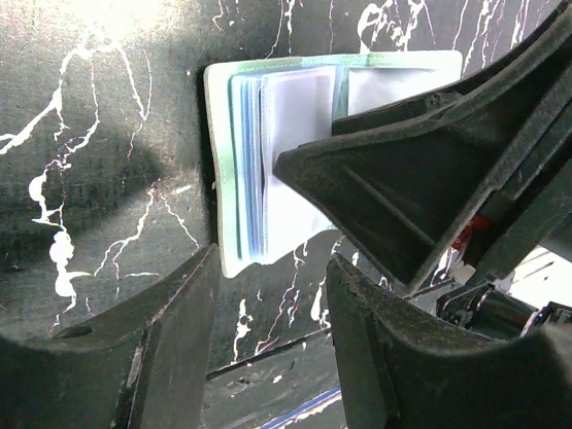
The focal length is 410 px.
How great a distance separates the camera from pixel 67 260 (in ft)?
0.517

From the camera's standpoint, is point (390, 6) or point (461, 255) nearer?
point (461, 255)

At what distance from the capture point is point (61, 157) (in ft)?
0.473

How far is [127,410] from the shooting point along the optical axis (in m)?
0.062

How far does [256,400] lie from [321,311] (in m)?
0.075

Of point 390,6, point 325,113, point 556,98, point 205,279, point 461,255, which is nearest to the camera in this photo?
point 556,98

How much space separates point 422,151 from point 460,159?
0.012 meters

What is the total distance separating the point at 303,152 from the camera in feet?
0.546

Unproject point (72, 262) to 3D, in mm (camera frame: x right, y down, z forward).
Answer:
(-86, 19, 160)

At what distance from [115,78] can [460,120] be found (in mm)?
121

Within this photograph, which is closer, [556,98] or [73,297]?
[556,98]

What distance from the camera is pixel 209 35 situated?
0.545 ft

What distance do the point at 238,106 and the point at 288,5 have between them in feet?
0.185

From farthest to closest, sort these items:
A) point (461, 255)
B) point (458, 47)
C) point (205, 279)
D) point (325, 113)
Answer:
1. point (458, 47)
2. point (325, 113)
3. point (461, 255)
4. point (205, 279)

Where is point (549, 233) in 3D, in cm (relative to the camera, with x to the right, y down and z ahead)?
(9.2, 0.6, 14.2)

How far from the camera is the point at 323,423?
13.38 inches

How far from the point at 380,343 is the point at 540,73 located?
0.087 m

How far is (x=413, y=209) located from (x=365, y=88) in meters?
0.104

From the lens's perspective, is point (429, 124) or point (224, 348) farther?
point (224, 348)

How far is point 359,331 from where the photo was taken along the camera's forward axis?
0.090m

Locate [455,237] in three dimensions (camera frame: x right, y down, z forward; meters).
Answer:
(0.055, 0.007, 0.132)

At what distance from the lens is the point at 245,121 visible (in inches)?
7.01

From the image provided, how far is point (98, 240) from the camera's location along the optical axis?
0.163 m
